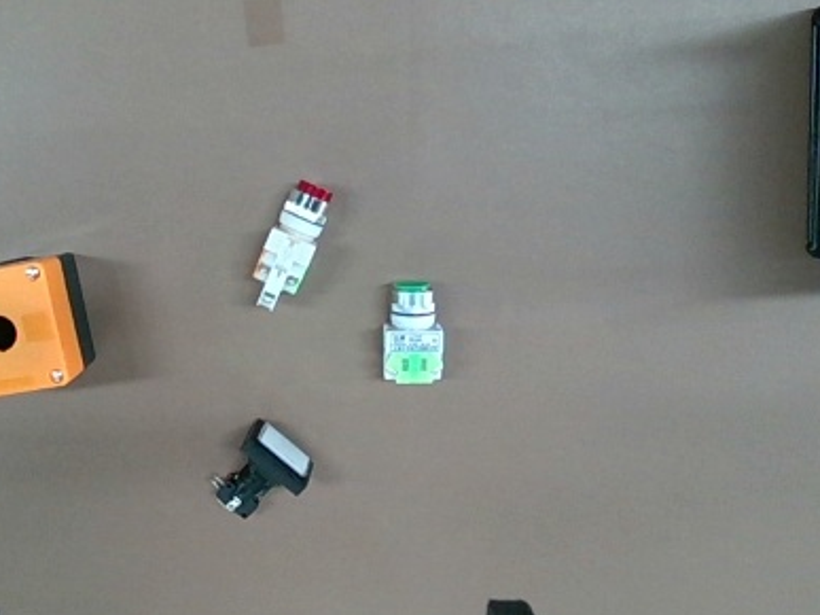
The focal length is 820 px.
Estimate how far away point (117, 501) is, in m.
0.58
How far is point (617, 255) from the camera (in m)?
0.54
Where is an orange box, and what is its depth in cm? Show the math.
Location: (9, 319)
Opposite edges: (0, 265), (27, 391)
Size in the image = sqrt((27 - 0)**2 + (391 - 265)**2) = 129 px
Physical size ~ 7.8 cm
Distance from the camera = focal length * physical size / size in the image = 820 * 7.8 / 129 = 49.6 cm
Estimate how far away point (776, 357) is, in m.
0.55
